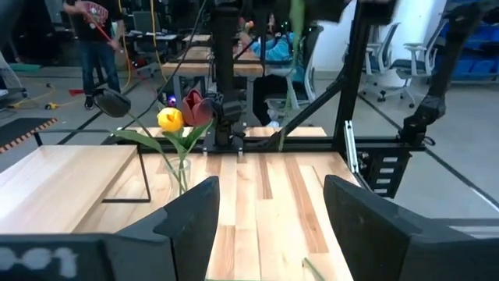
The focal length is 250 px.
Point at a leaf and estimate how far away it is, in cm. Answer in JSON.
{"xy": [130, 135], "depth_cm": 36.5}
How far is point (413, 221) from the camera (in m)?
0.065
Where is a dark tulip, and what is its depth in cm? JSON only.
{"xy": [111, 101], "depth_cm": 31.9}
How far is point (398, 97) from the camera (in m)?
3.997
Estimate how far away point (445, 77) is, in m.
0.701
